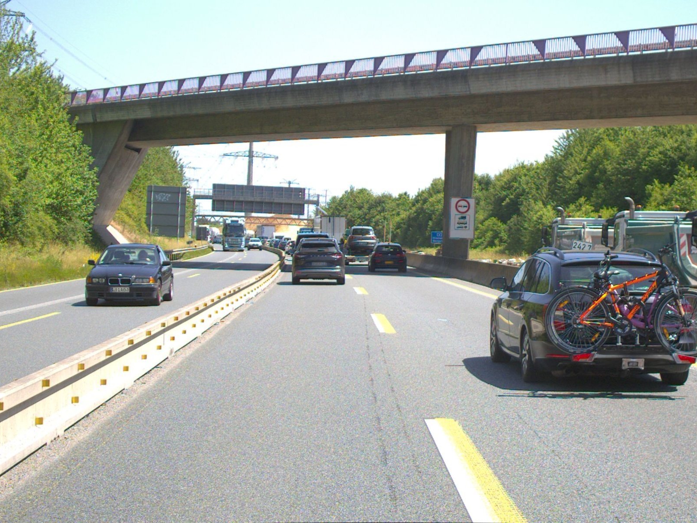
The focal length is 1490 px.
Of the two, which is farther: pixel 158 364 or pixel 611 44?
pixel 611 44

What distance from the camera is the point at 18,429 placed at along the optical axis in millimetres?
9774

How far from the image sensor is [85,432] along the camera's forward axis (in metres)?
11.5

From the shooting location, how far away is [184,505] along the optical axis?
8.54 meters

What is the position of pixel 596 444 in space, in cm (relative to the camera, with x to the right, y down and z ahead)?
(188, 138, 1131)

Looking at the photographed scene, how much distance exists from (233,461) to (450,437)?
6.80ft

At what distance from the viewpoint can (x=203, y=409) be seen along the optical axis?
13.5 meters

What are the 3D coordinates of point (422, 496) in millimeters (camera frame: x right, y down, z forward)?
(446, 1401, 8969)

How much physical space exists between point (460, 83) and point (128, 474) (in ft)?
197

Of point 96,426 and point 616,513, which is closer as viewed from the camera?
point 616,513

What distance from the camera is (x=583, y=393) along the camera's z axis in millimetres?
14942

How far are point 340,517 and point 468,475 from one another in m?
1.73

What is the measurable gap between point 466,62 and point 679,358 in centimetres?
5595

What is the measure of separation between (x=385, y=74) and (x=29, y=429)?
2526 inches

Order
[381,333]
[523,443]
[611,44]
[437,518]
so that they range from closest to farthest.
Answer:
1. [437,518]
2. [523,443]
3. [381,333]
4. [611,44]

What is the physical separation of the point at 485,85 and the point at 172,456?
191 feet

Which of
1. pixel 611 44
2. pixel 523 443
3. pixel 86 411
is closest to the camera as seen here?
pixel 523 443

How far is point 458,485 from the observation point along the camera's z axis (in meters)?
9.20

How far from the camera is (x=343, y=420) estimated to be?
12615 mm

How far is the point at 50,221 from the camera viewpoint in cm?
6624

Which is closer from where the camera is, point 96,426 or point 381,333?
point 96,426

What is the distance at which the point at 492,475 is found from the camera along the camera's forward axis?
976cm

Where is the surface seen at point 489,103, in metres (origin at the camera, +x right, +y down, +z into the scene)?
(6.84, -7.63, 72.32)
